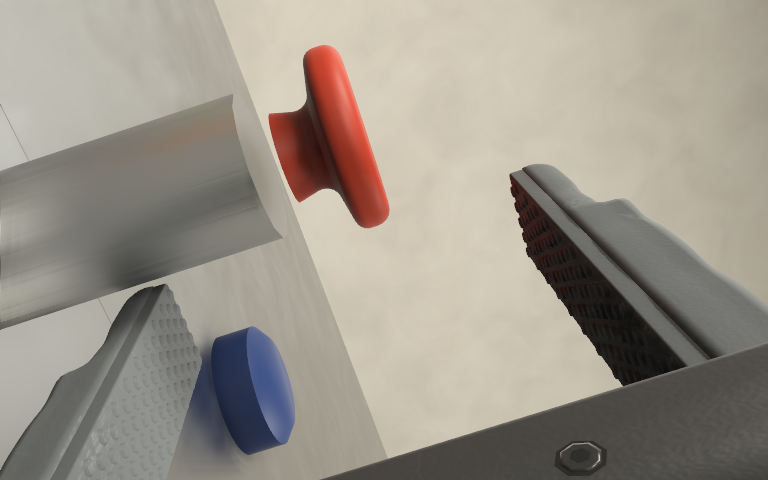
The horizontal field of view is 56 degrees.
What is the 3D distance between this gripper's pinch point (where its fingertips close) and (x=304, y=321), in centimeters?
52.1

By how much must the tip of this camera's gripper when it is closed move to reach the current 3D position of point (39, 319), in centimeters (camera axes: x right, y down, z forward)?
(-9.1, 1.5, 2.4)

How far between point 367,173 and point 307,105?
0.078 ft

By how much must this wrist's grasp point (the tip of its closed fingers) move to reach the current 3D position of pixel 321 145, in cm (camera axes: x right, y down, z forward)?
(-0.5, -2.8, -2.7)

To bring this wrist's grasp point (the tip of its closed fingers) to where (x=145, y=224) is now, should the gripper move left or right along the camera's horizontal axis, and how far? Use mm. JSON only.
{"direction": "left", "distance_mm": 43}

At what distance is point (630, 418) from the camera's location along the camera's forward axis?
0.07m

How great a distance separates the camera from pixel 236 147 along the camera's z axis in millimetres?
156

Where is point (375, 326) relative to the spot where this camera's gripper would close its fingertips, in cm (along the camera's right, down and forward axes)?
(-3.4, 42.0, 341.0)

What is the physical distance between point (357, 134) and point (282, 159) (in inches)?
0.81

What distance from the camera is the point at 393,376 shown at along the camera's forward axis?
3.70 metres

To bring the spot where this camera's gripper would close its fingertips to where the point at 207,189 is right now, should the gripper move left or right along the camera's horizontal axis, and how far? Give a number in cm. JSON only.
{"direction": "left", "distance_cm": 2.9}

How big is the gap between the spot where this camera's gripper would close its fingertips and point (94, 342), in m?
0.10

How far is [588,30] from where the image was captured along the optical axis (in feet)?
10.43

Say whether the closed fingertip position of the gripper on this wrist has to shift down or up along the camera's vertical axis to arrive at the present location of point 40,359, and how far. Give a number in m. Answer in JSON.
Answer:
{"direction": "down", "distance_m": 0.026}

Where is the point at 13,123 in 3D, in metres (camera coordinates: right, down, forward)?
(-0.130, -0.041, 0.256)

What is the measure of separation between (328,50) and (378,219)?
39mm

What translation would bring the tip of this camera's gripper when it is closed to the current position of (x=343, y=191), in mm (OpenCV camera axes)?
(0, -18, -29)

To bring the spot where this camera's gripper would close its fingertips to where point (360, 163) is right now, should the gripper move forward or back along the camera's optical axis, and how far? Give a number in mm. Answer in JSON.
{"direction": "back", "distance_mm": 33}

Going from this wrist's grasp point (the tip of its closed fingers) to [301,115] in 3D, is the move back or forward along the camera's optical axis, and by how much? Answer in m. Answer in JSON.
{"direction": "back", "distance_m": 0.020}

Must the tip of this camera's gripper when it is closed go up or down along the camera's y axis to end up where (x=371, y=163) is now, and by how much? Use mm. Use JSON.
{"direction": "up", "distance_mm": 24}
